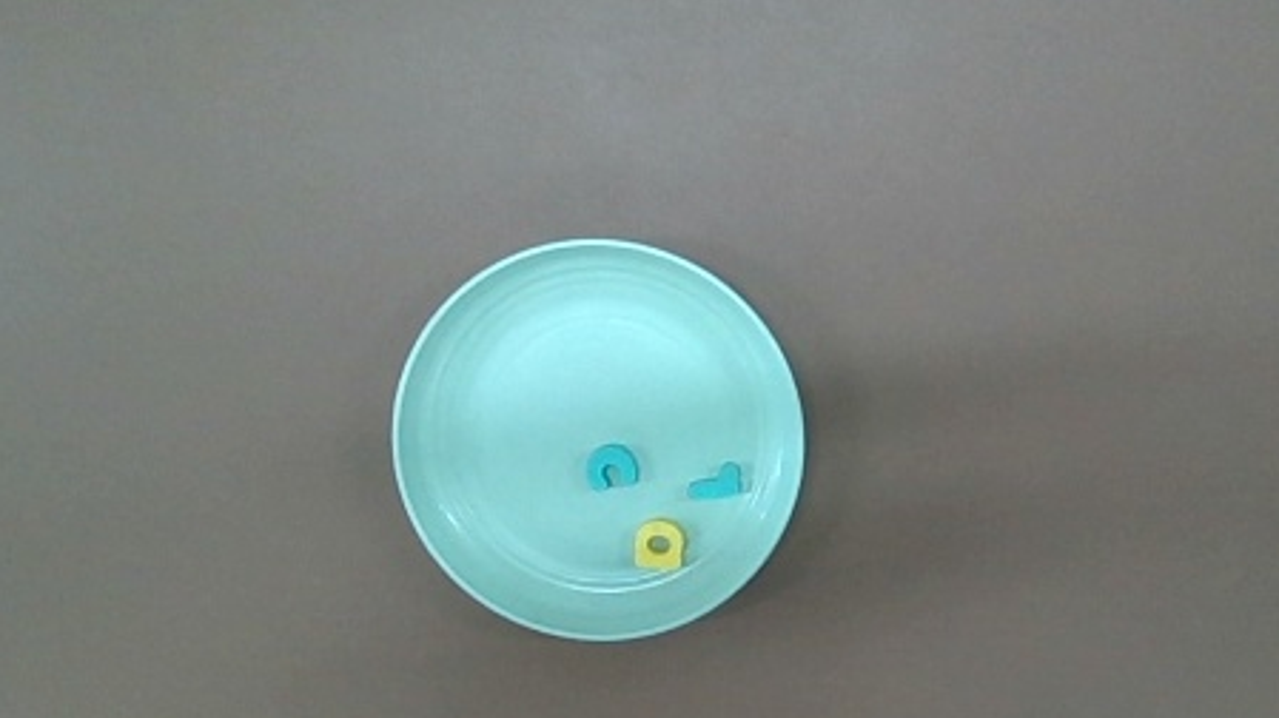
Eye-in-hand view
- range to the green plate (inches): 21.4
- the green plate - width (inches): 7.7
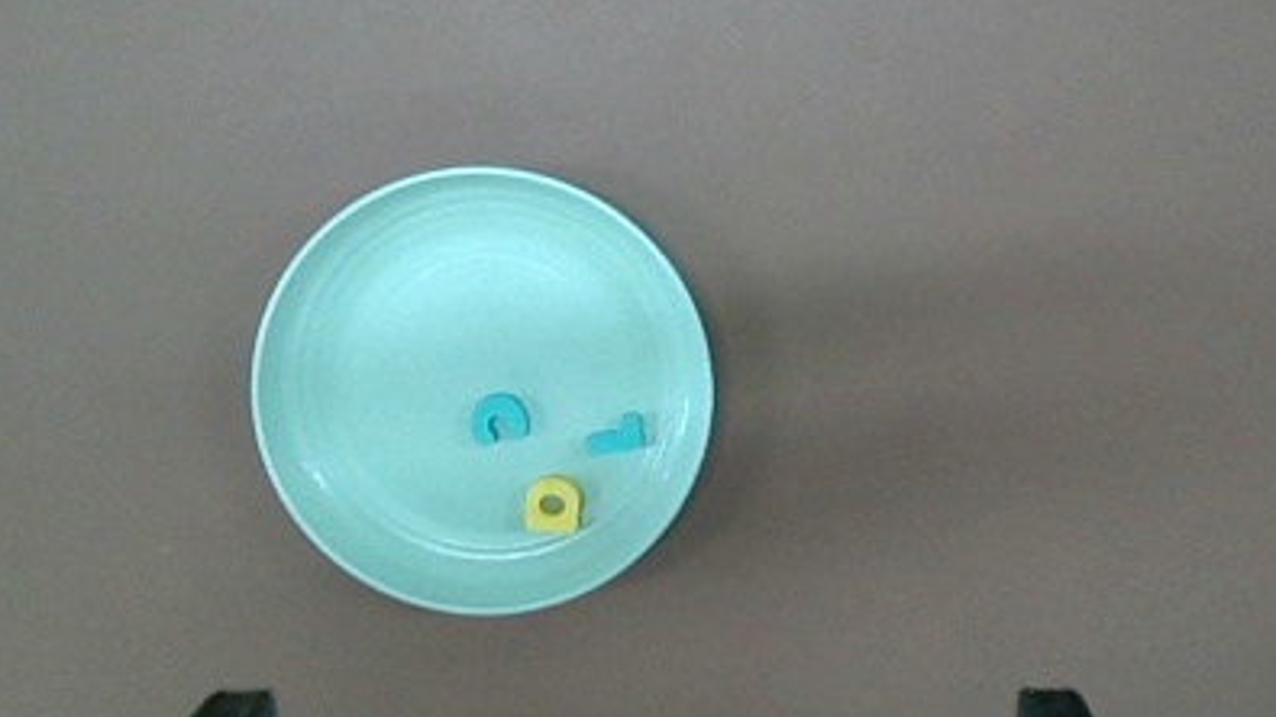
- range to the green plate (inches): 22.0
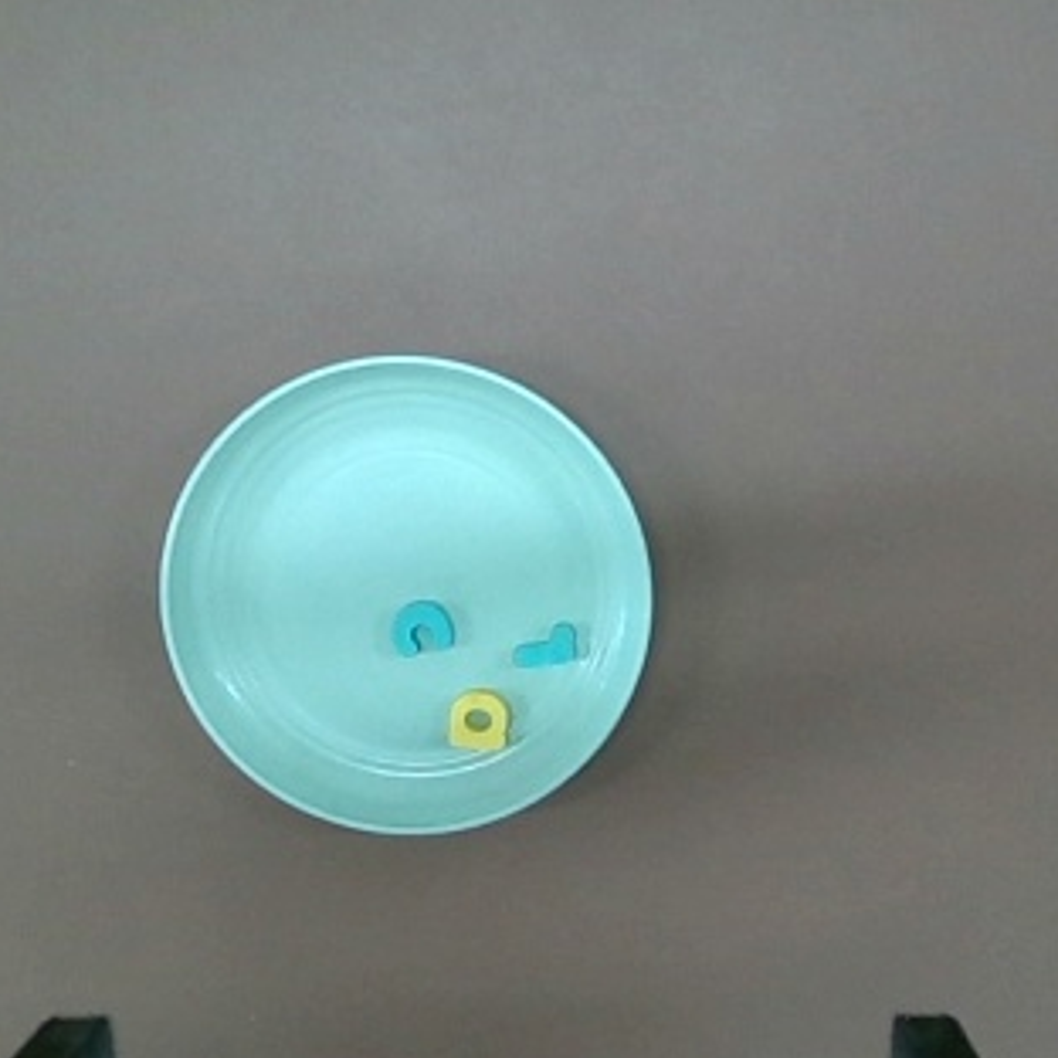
- range to the green plate (inches): 21.4
